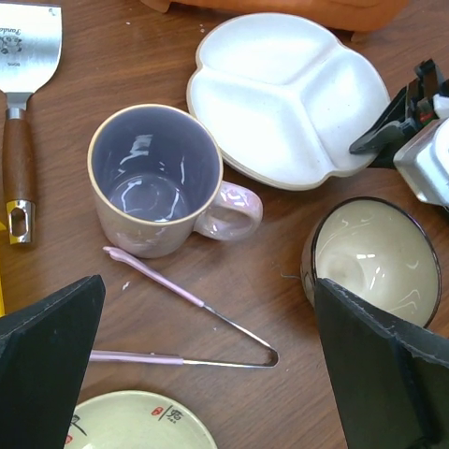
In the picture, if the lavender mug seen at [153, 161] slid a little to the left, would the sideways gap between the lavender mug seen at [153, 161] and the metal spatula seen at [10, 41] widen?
no
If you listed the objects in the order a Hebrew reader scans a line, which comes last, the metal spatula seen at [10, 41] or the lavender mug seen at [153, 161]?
the metal spatula
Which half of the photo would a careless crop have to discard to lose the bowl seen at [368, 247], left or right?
right
